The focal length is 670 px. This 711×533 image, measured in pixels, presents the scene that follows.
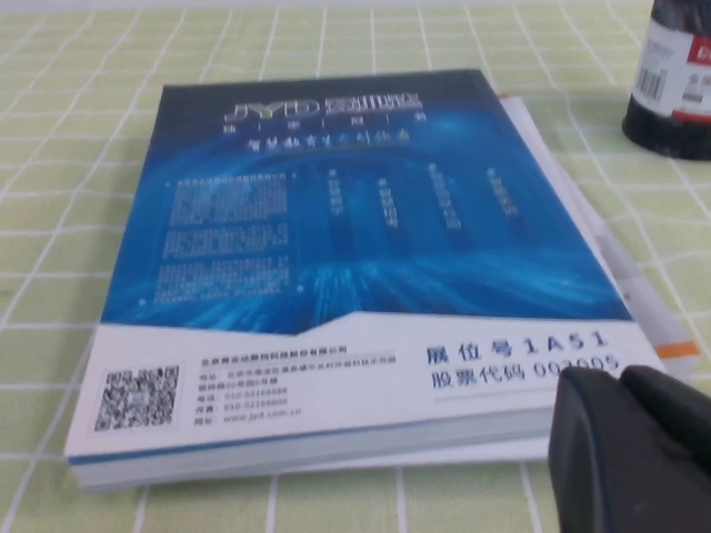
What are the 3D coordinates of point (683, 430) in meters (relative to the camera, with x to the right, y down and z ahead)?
(0.043, 0.020, 0.087)

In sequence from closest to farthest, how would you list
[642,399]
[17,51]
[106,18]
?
[642,399] < [17,51] < [106,18]

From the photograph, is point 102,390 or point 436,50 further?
point 436,50

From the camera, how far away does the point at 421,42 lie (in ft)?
2.033

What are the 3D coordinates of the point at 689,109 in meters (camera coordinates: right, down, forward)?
(0.212, -0.104, 0.423)

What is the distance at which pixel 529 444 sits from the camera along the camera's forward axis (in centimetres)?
24.7

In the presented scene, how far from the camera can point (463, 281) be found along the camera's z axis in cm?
28.7

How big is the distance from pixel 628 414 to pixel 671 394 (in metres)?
0.015

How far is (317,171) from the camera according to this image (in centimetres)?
36.0

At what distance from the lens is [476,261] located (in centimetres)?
29.6

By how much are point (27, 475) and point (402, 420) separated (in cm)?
14.9

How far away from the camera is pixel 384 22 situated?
0.666m

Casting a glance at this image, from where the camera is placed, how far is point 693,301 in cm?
33.4

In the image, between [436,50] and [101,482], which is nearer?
[101,482]

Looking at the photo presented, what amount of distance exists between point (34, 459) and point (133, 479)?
58mm

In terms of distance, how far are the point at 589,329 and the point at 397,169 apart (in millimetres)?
141

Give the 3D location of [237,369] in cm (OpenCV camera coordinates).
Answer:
(-4.2, 3.5, 25.4)

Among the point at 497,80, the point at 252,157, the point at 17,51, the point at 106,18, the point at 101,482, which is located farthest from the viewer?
the point at 106,18

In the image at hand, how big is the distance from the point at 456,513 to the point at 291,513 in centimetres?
6.0

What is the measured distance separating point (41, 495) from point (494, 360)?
0.178 meters

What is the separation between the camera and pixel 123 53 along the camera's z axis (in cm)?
61.7

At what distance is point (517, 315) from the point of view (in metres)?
0.270

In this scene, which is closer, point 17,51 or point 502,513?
point 502,513
